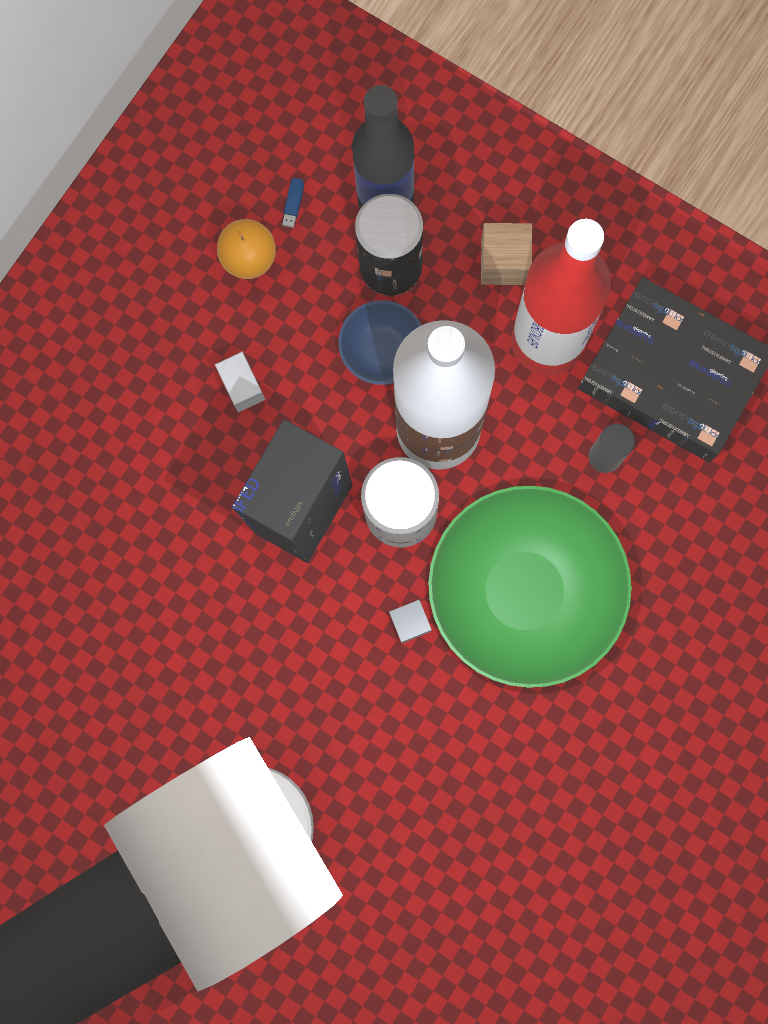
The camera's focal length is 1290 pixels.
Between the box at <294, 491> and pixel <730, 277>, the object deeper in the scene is pixel <730, 277>.
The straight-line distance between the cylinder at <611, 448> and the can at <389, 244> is one foot.
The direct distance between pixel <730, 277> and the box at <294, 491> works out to two feet.
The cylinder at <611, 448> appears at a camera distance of four feet.
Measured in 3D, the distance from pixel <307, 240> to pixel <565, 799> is two feet.
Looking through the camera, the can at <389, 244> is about four feet away.
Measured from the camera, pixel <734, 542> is four feet away.
